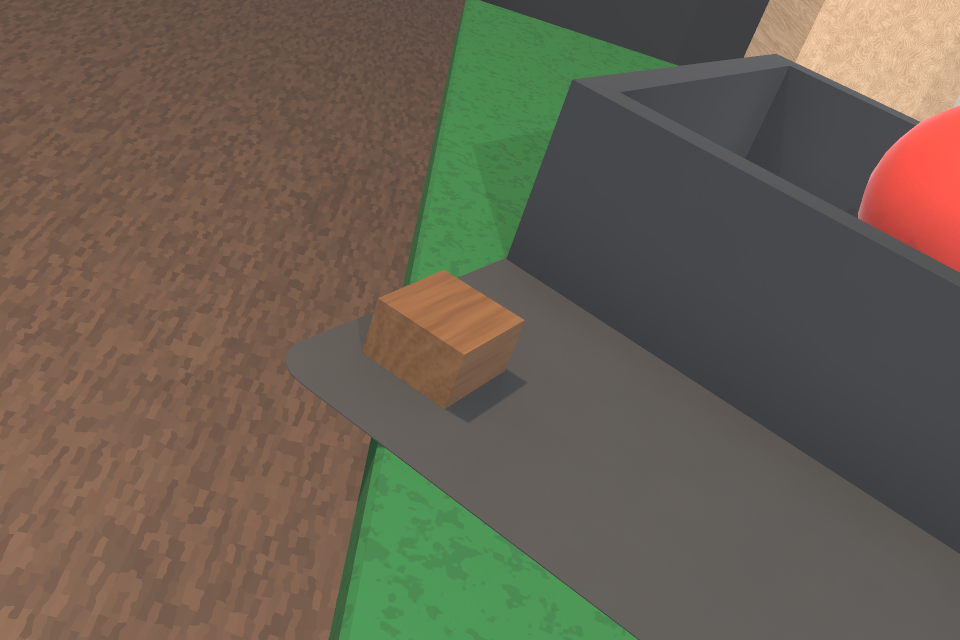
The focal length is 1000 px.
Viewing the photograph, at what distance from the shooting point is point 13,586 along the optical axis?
3.064ft

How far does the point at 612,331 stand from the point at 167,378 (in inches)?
38.94

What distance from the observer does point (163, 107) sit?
1.914 m

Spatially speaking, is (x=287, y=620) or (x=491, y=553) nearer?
(x=491, y=553)

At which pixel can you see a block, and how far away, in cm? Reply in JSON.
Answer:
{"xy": [442, 337], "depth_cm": 29.0}

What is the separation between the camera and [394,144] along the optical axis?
6.926 feet

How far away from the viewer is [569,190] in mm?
366

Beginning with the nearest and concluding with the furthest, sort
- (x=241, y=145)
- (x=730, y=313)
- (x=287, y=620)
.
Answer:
(x=730, y=313) → (x=287, y=620) → (x=241, y=145)

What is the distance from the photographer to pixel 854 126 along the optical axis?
1.579 feet

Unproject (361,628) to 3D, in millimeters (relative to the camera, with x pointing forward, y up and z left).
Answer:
(219, -67, 26)

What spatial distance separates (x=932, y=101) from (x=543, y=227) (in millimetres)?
1623

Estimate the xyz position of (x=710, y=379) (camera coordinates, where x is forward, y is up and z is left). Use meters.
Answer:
(0.351, -0.021, -0.081)

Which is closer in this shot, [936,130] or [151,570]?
[936,130]

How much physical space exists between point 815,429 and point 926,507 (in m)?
0.041

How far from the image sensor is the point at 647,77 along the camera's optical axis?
388mm

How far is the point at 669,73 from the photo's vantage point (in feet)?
1.326

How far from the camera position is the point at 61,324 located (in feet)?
4.187

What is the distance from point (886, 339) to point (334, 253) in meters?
1.387
